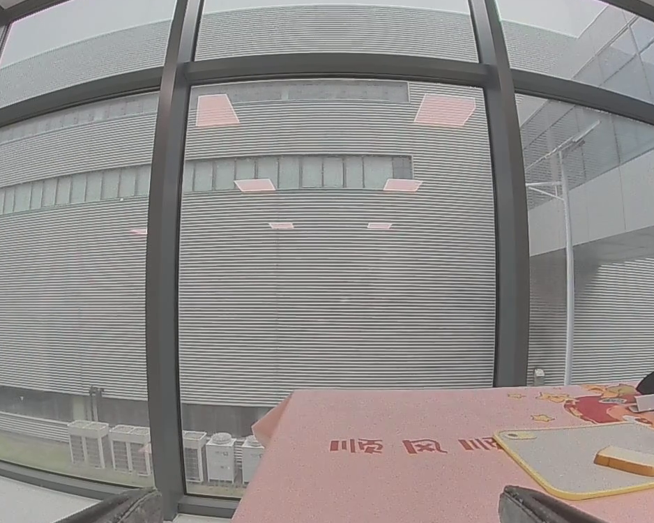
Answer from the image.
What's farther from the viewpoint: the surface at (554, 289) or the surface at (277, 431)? The surface at (554, 289) is farther.
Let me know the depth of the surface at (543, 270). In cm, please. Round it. Depth: 150 cm.
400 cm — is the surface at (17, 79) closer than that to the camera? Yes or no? Yes.
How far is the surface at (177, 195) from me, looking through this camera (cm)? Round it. 156 cm, roughly.
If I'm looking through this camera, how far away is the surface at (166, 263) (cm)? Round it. Around 146 cm.
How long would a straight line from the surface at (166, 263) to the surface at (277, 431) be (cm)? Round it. It comes to 117 cm.
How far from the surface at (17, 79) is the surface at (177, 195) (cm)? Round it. Straight line: 140 cm.
